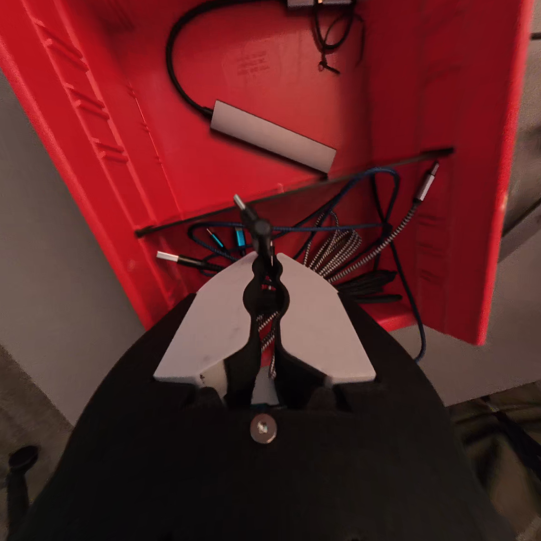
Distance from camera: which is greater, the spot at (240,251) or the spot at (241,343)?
the spot at (240,251)
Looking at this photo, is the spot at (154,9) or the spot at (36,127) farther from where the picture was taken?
the spot at (154,9)
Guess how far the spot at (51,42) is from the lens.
4.0 inches
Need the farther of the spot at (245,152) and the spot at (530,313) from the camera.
the spot at (530,313)
